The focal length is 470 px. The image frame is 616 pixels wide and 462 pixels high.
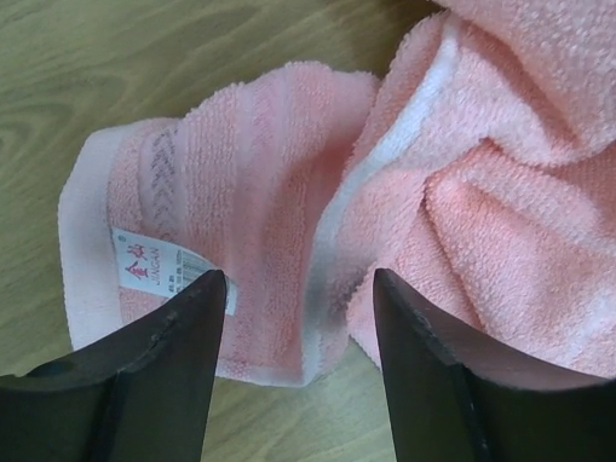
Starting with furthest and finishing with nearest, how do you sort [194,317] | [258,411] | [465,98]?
[258,411] → [465,98] → [194,317]

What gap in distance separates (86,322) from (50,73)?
0.094 meters

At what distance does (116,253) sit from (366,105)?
0.096 metres

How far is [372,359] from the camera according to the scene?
19.4cm

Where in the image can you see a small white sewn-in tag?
(162, 272)

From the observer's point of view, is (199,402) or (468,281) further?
(468,281)

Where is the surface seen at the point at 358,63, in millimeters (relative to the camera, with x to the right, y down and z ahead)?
(20, -67, 186)

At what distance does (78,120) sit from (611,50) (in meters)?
0.173

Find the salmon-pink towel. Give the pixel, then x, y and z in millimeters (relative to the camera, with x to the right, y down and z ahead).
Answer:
(517, 173), at (71, -20, 160)

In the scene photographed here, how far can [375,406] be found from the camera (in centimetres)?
19.8

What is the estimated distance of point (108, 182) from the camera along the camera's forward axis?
14.5 centimetres

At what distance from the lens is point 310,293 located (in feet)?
0.463

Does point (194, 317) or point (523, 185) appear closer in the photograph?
point (194, 317)

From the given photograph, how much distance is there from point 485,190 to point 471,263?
26 mm

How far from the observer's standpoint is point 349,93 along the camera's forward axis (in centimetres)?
15.1

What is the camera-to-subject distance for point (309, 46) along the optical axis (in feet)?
0.601

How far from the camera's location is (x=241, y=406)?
0.628 ft

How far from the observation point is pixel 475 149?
16.0cm

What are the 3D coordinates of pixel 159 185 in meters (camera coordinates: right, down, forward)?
(-0.046, -0.014, 0.144)
